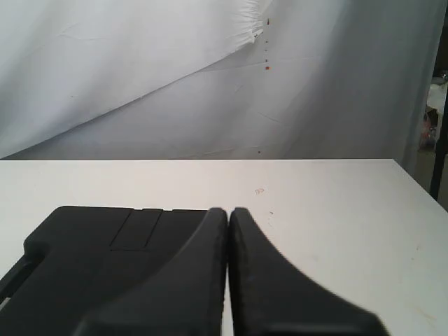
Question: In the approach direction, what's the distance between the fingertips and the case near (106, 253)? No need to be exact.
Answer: 8 inches from the fingertips.

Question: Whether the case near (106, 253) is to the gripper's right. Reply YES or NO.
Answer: NO

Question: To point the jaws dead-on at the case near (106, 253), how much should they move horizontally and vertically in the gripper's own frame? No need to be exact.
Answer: You'd move 5 inches left and 6 inches down.

